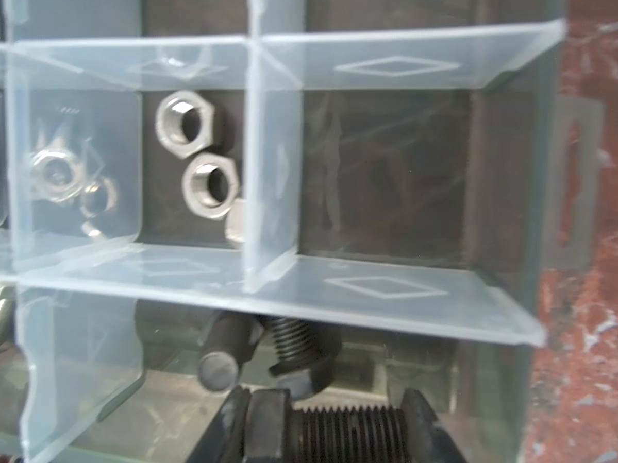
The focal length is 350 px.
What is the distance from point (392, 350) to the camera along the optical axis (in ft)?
0.485

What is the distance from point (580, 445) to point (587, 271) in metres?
0.066

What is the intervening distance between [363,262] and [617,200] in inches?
3.82

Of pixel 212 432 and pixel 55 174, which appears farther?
pixel 55 174

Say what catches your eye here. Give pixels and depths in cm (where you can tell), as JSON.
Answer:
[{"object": "organiser case", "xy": [500, 194]}, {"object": "black screw", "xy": [342, 446], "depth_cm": 8.9}]

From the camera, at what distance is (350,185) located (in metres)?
0.142

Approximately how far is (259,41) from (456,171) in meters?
0.088

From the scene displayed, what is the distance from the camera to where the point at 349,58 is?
95mm

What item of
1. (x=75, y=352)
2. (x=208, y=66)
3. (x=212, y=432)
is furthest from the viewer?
(x=75, y=352)

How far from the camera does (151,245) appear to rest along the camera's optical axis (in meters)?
0.159

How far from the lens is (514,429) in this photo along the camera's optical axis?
9.6 centimetres

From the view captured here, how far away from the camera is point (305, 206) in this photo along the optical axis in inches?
5.79

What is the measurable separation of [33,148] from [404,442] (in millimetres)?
132

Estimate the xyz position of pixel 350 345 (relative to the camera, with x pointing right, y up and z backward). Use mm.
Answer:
(18, -45, -151)

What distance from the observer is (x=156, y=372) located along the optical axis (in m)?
0.171

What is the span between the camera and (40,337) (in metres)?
0.118

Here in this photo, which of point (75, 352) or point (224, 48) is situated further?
point (75, 352)

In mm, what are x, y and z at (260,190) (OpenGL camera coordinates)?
(-13, 10, -94)
